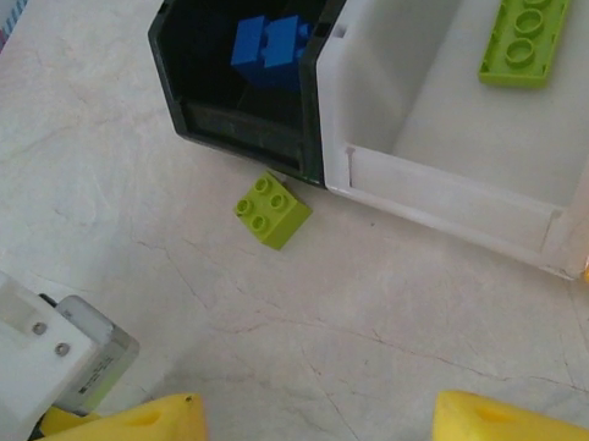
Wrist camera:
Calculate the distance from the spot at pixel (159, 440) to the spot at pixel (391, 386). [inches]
7.0 in
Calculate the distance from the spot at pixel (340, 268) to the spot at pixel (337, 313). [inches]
1.0 in
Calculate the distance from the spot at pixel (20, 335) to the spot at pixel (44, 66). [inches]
14.4 in
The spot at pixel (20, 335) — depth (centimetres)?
20.9 cm
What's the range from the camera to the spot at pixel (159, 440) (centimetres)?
7.1 cm
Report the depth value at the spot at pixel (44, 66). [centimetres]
48.5 cm
